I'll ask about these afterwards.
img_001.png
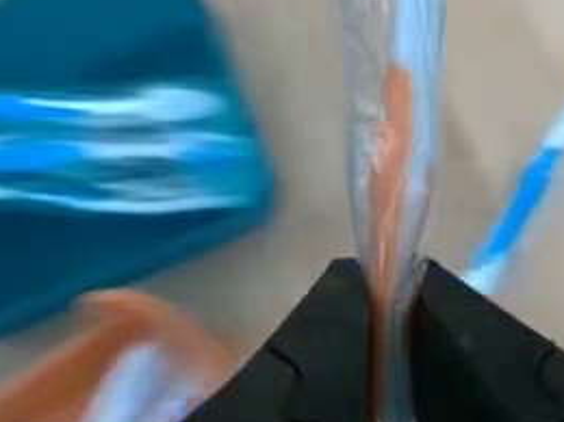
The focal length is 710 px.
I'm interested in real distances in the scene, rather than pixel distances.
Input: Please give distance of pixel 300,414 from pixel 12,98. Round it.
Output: 24 centimetres
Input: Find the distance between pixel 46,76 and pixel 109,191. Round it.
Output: 5 centimetres
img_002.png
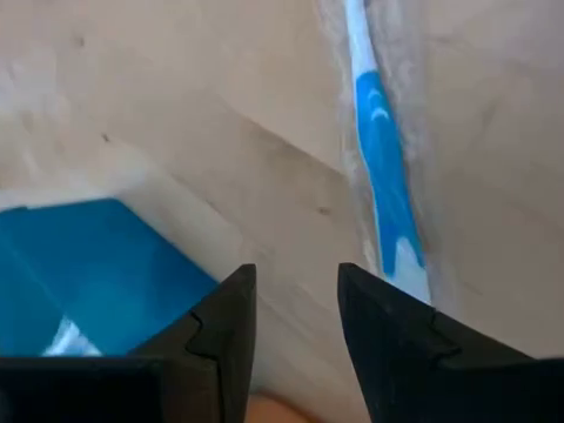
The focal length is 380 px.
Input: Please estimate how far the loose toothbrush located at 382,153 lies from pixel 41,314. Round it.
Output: 20 centimetres
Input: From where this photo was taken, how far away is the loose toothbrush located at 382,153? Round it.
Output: 12 centimetres
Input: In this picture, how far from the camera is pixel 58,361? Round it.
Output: 4 centimetres
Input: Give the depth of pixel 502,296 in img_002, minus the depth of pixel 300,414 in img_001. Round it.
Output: 5 centimetres
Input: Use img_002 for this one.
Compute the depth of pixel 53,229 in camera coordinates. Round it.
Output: 17 centimetres
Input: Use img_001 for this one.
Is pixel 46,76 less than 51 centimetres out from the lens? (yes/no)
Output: yes
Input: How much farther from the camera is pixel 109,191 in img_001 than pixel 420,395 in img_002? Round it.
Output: 21 centimetres
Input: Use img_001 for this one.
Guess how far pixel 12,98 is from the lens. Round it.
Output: 27 centimetres
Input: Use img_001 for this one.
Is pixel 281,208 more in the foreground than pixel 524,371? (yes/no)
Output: no
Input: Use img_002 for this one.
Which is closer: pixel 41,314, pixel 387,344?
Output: pixel 387,344
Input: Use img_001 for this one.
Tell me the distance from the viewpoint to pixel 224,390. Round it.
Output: 7 centimetres
